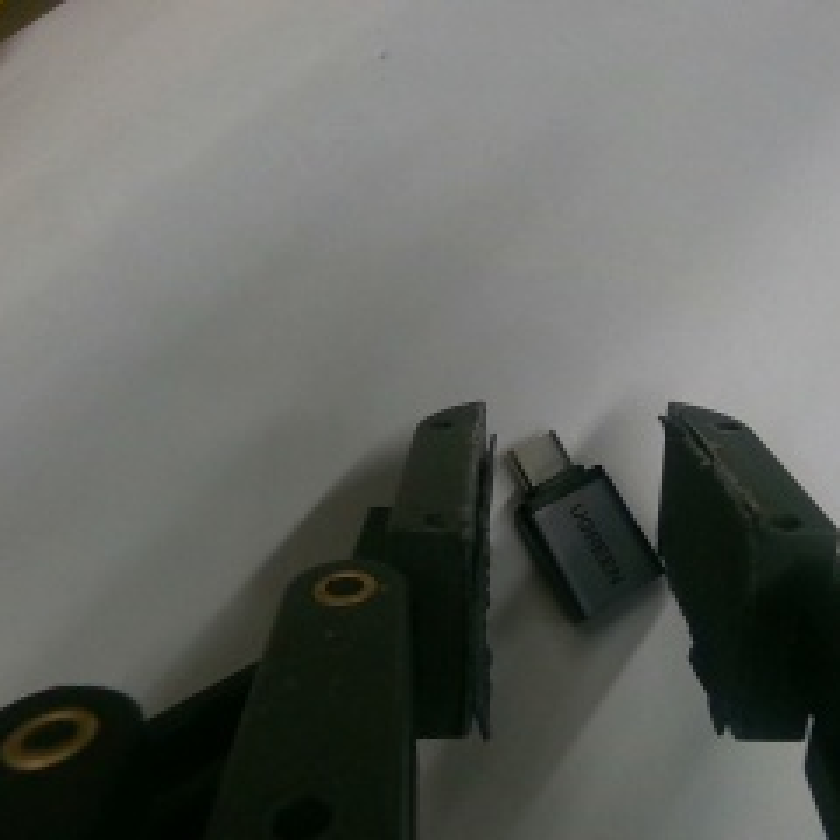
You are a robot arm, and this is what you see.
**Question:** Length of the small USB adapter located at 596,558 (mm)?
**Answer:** Around 28 mm.

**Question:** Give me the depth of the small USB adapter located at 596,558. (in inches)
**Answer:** Around 4.3 in.

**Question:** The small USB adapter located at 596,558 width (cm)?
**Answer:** Around 1.5 cm.

